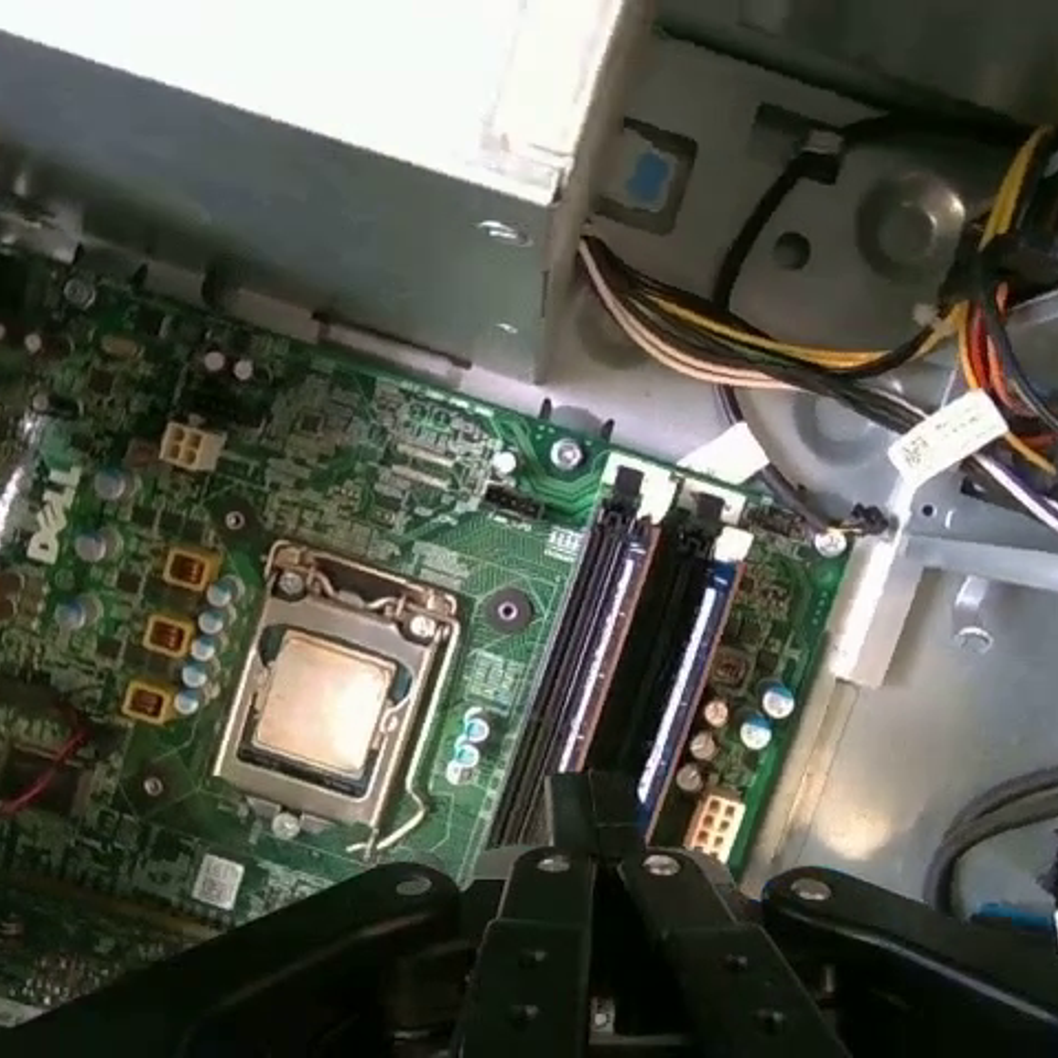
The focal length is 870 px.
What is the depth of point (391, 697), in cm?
22.5
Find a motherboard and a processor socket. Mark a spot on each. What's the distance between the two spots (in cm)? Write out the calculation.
Motherboard: at (294, 605), depth ≈ 22.3 cm
Processor socket: at (353, 640), depth ≈ 22.4 cm
Difference in the image plane ≈ 1.8 cm
Depth difference = 22.4 - 22.3 = 0.1 cm
Total distance = √(difference in the image plane² + depth difference²) = √(1.8² + 0.1²) = 1.8 cm
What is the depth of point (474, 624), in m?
0.229
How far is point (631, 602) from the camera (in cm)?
20.5
